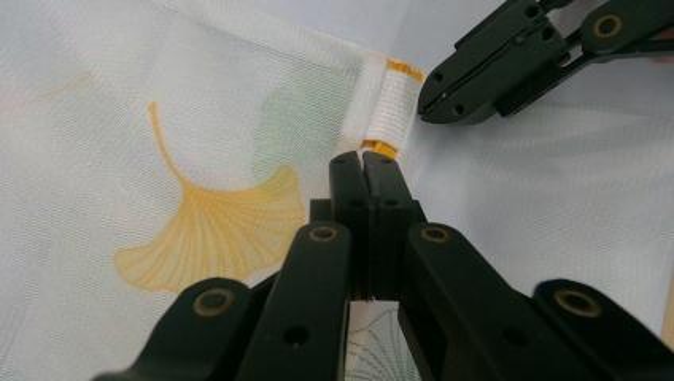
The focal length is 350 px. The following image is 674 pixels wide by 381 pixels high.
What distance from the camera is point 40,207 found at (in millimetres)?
99

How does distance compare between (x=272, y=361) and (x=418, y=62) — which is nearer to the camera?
(x=272, y=361)

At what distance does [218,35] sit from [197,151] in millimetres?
40

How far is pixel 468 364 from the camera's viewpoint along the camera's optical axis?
45 mm

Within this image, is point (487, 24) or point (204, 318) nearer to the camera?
point (204, 318)

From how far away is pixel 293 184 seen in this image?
108 millimetres

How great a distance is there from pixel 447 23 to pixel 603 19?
5.9 centimetres

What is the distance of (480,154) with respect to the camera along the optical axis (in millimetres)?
119

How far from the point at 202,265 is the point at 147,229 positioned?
20mm

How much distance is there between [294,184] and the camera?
0.108 meters

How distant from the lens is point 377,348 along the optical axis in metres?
0.103

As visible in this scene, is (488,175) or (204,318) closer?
(204,318)

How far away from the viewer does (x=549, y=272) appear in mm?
115

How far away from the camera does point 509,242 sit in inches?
4.53

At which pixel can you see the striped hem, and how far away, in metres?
(393, 102), 0.113 metres

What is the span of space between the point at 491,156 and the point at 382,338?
0.234 ft

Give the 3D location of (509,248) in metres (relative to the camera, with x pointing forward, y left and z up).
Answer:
(0.115, -0.058, -0.019)

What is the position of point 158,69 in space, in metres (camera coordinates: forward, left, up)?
(0.110, 0.057, 0.039)
